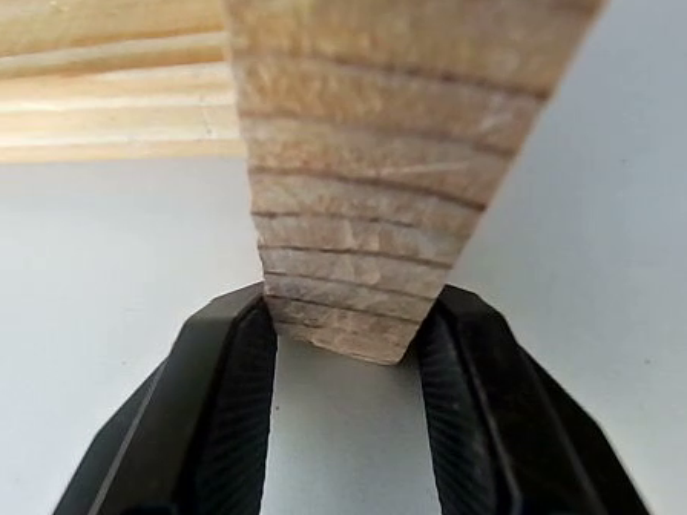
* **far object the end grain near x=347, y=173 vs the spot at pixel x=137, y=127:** The spot at pixel x=137, y=127
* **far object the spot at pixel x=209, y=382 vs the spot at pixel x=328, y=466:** The spot at pixel x=328, y=466
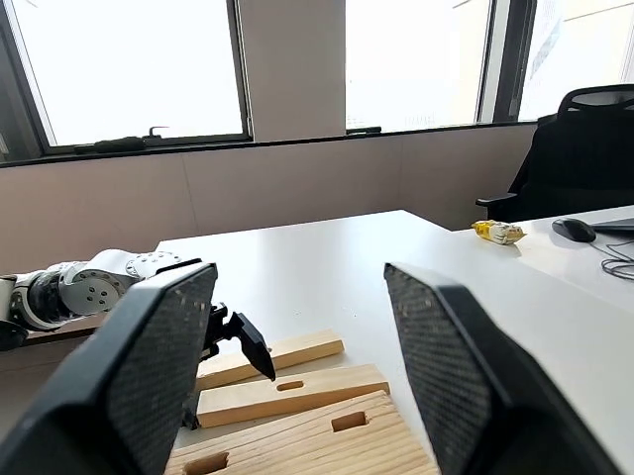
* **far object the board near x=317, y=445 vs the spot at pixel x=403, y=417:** The spot at pixel x=403, y=417
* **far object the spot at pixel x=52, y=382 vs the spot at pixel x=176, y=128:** The spot at pixel x=176, y=128
